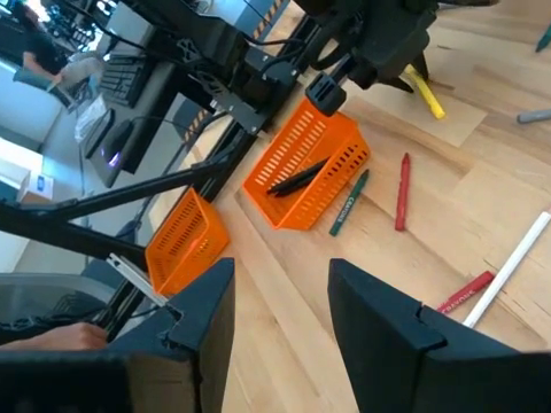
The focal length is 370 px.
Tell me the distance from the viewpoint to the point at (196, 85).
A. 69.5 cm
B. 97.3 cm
B
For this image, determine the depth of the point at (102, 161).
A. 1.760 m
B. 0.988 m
B
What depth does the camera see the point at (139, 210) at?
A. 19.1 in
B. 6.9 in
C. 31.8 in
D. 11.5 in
C
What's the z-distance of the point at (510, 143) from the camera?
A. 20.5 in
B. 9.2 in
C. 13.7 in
C
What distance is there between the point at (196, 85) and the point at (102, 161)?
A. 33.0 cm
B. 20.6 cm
A
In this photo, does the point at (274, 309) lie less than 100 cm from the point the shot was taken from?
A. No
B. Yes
B
